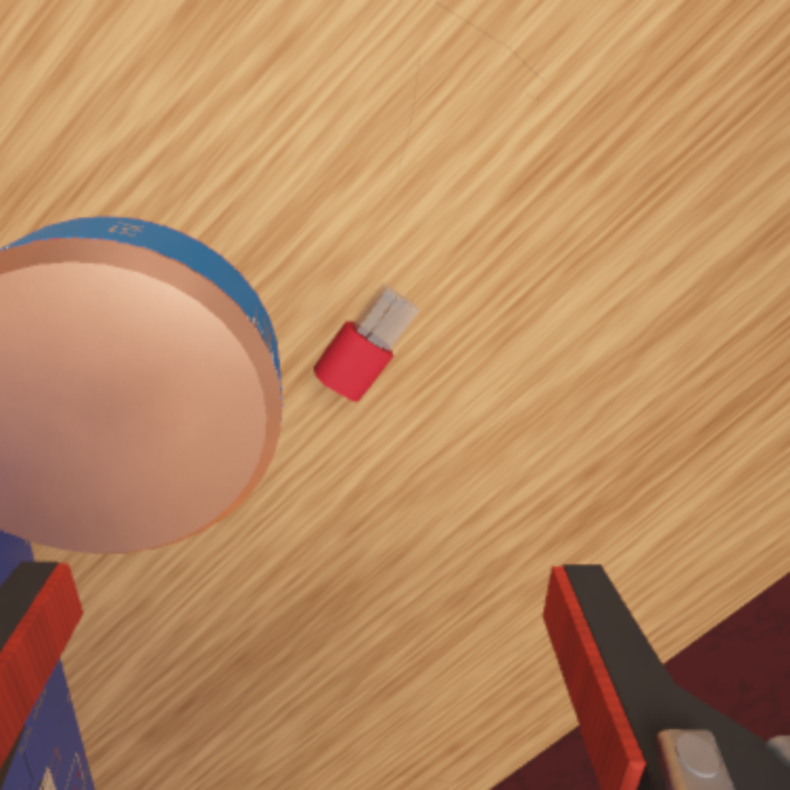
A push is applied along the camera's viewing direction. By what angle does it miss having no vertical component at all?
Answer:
Approx. 59°.
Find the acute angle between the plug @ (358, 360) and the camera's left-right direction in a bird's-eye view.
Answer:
Approx. 53°.
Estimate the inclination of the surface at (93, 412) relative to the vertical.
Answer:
Approx. 90°.
